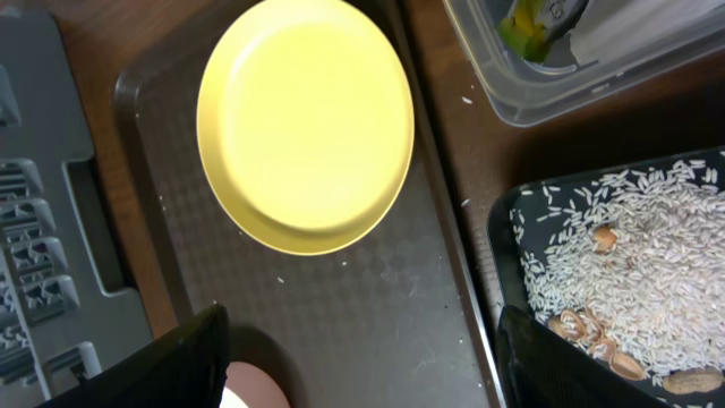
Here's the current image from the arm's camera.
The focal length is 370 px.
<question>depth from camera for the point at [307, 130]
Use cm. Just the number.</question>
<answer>27.9</answer>
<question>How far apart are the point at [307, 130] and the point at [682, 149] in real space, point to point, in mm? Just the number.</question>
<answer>228</answer>
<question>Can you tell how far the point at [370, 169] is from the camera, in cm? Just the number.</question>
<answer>26.2</answer>
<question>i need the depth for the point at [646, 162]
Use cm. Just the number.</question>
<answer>19.5</answer>
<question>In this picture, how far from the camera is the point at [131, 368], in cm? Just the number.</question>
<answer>6.2</answer>
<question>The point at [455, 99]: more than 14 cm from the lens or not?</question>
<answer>yes</answer>
